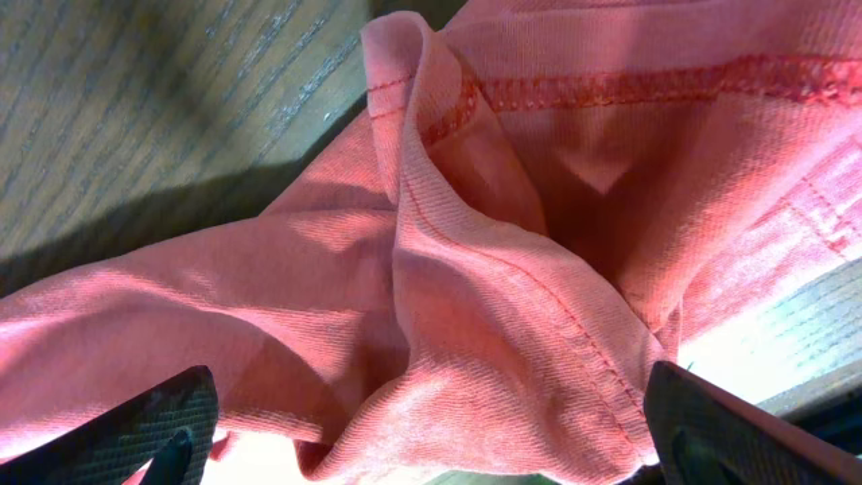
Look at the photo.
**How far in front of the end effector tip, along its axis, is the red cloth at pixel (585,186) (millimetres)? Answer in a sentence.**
The along-axis distance from the fingertips to the red cloth works out to 42 mm.

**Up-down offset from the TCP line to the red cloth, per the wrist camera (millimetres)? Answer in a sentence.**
Relative to where the jaws point in the wrist view, the red cloth is 35 mm up.

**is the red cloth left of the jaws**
no

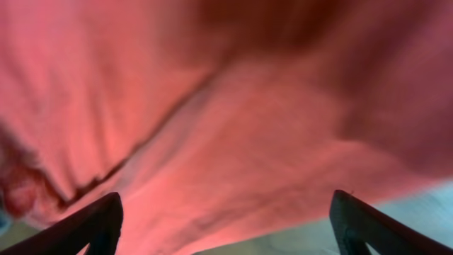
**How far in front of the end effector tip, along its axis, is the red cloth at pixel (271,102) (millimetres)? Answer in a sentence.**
The along-axis distance from the fingertips to the red cloth works out to 52 mm.

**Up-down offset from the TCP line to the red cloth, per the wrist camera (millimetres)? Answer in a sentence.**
Relative to where the jaws point in the wrist view, the red cloth is 30 mm up.

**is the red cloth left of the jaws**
no

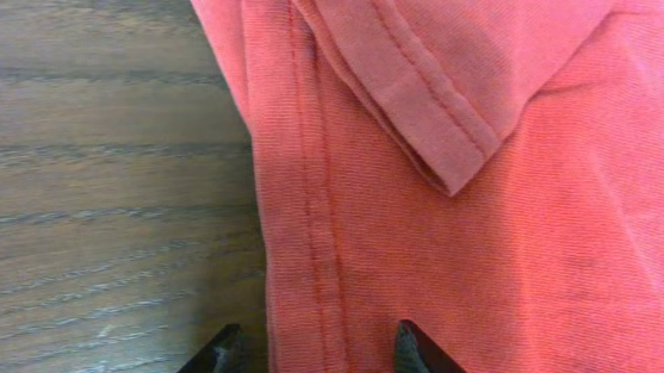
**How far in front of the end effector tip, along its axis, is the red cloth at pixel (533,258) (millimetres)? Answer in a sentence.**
The along-axis distance from the fingertips to the red cloth works out to 17 mm.

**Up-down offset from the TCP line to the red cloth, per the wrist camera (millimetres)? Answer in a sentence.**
Relative to where the jaws point in the wrist view, the red cloth is 17 mm up.

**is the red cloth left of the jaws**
no

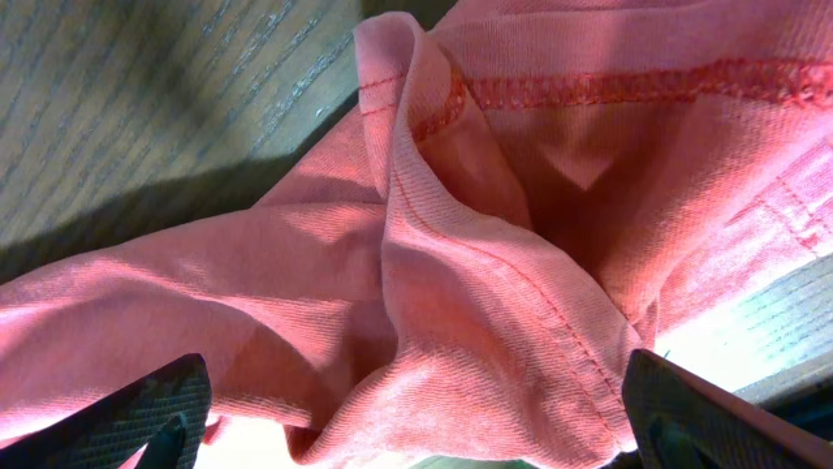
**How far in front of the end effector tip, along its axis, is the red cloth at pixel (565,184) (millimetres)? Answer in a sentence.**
The along-axis distance from the fingertips to the red cloth works out to 42 mm.

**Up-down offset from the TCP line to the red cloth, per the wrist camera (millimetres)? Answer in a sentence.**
Relative to where the jaws point in the wrist view, the red cloth is 34 mm up.

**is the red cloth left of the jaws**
no

